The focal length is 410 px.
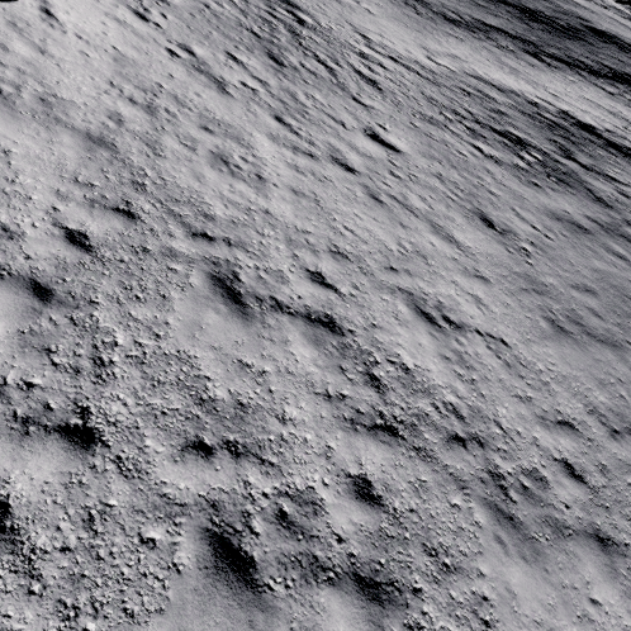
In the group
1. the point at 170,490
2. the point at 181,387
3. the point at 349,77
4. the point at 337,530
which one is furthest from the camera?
the point at 349,77

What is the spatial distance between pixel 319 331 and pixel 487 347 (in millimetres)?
3852

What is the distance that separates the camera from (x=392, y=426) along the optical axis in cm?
648

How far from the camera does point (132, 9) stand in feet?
44.2

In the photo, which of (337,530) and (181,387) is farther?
(181,387)

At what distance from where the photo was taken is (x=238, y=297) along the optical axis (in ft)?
23.5

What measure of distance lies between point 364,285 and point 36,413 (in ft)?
19.2

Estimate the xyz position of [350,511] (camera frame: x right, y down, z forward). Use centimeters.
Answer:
(48, 263, 542)

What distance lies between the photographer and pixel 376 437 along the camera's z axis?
6.26m

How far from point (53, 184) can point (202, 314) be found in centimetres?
353

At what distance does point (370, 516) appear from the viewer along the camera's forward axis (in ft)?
17.9

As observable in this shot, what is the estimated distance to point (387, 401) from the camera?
266 inches

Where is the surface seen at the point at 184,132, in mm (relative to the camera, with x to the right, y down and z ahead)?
(-3081, -4351, 9912)

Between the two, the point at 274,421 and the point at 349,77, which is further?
the point at 349,77

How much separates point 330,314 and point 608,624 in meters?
6.25

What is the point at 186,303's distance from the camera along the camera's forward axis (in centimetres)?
667

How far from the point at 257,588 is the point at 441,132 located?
1727 centimetres

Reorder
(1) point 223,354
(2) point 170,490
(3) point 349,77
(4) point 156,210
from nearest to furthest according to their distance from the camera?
(2) point 170,490
(1) point 223,354
(4) point 156,210
(3) point 349,77

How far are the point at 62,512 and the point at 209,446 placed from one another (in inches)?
63.2

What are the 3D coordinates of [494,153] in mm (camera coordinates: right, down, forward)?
(7790, -6990, 17036)

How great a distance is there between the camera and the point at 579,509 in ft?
21.4

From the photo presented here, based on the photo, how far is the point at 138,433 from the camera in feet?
16.9

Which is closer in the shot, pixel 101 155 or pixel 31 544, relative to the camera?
pixel 31 544
